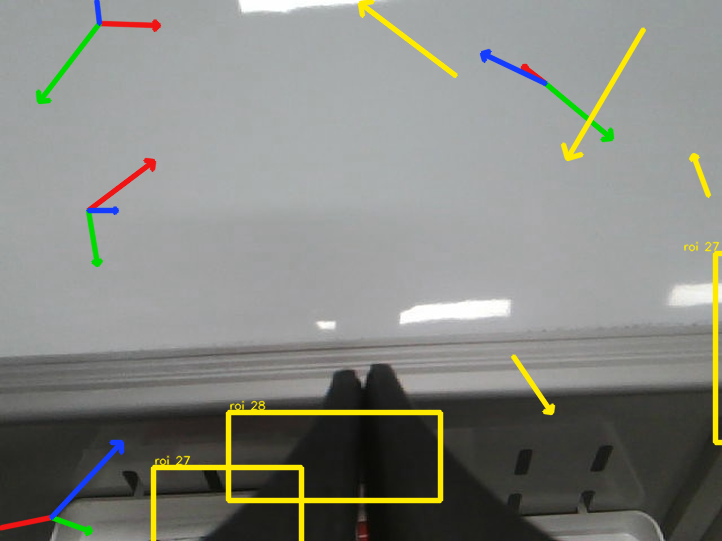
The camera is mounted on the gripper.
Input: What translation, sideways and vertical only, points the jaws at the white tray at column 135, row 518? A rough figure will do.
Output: Left: 119 mm, down: 160 mm.
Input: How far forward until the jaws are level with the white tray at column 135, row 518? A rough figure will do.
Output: 129 mm.
